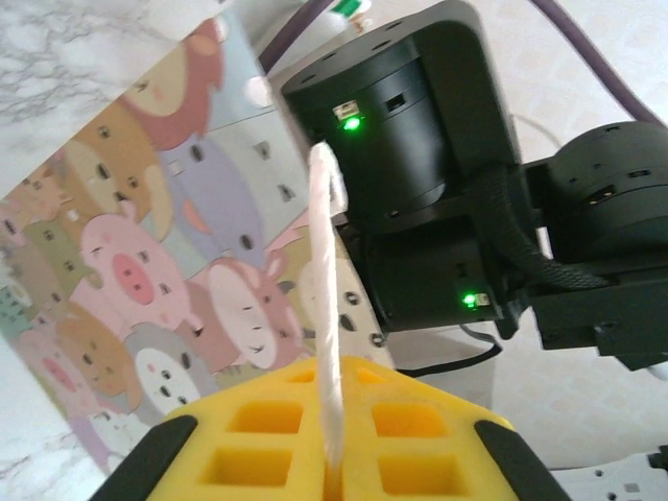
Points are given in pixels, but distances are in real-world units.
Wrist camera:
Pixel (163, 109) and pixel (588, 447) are 77 cm apart.
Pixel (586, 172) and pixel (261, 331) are 13 cm apart.
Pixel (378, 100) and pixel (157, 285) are 12 cm apart.
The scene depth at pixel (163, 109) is 13 cm.
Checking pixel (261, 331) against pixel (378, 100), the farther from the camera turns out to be pixel (261, 331).
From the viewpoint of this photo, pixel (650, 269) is 12 cm away.
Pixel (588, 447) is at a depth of 64 cm.
